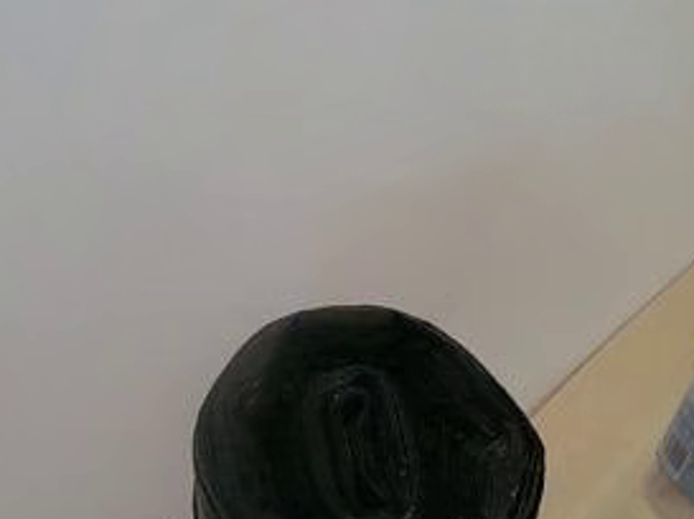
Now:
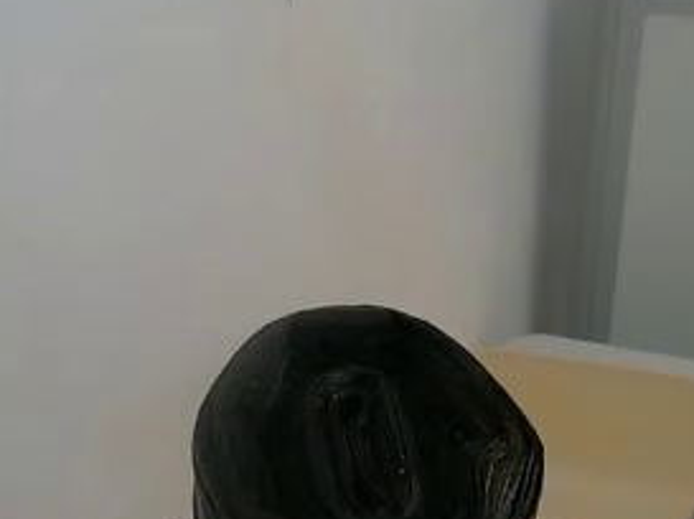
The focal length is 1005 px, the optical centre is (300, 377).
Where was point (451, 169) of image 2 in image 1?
out of view
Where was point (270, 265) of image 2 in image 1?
[595, 126]
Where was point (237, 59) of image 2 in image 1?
out of view
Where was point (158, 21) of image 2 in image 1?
out of view
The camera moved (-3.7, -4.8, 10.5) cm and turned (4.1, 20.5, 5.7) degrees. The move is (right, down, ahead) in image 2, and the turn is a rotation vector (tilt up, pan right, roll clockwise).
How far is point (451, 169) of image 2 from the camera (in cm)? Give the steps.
Same point in image 1: out of view, so can't triangulate
Estimated depth ≈ 65.5 cm
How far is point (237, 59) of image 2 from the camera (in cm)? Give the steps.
Same point in image 1: out of view, so can't triangulate
Estimated depth ≈ 38.5 cm
